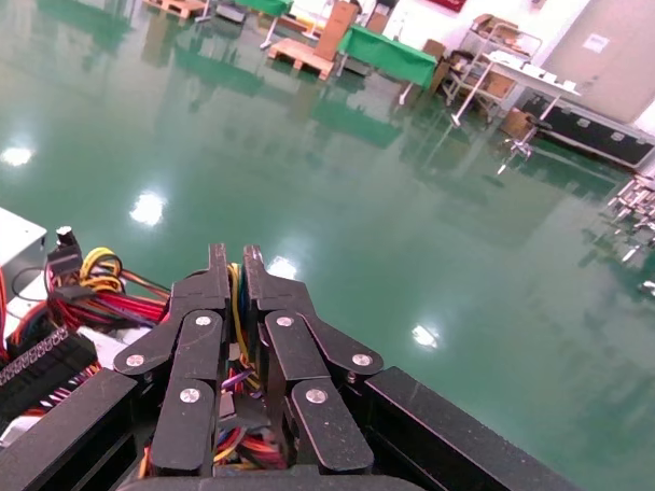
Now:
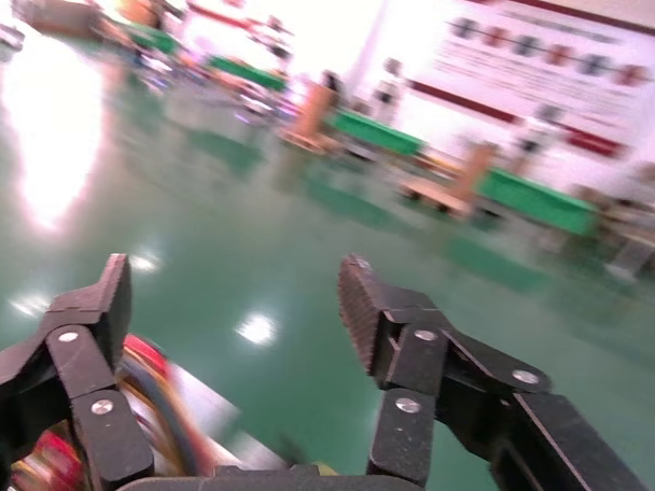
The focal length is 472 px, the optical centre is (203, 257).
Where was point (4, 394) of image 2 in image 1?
on the gripper
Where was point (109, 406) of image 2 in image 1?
on the gripper
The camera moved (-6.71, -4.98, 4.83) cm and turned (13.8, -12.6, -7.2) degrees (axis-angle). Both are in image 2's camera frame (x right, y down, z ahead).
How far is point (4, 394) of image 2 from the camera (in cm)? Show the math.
In image 1: it moves with the camera, so can't triangulate
Depth by eye ≈ 9.6 cm
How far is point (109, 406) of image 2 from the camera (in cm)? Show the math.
In image 1: it moves with the camera, so can't triangulate
Depth by eye ≈ 9.0 cm
